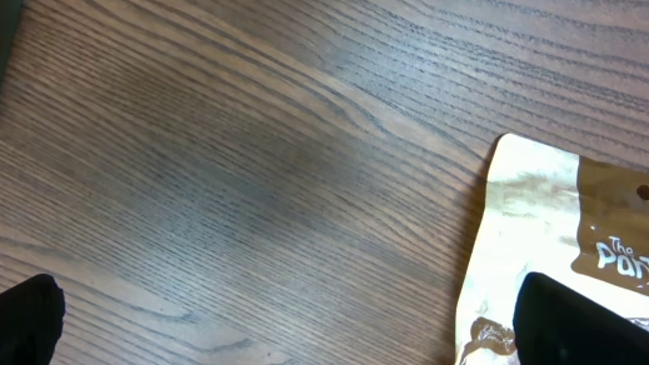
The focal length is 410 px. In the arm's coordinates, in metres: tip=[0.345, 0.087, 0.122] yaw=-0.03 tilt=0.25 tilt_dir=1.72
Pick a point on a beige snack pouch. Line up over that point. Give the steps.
Beige snack pouch: at (574, 223)
Going straight down, the gripper lands at: (286, 167)
Gap right in the picture ≈ 0.159 m
Gap up in the picture ≈ -0.029 m
Picture right, in the arm's axes = (cos(yaw), sin(yaw)) = (cos(-0.03), sin(-0.03)) = (1.000, -0.030)
Picture up, in the arm's axes = (-sin(yaw), cos(yaw)) = (0.030, 1.000)
Move = gap right × picture right + gap up × picture up = 0.159 × (1.000, -0.030) + (-0.029) × (0.030, 1.000) = (0.158, -0.034) m
New position = tip + move = (0.345, 0.087) + (0.158, -0.034) = (0.503, 0.053) m
Length of the move = √(0.158² + (-0.034)²) = 0.162 m
Lined up before moving (within 0.02 m)? 0.162 ≥ 0.02, so no
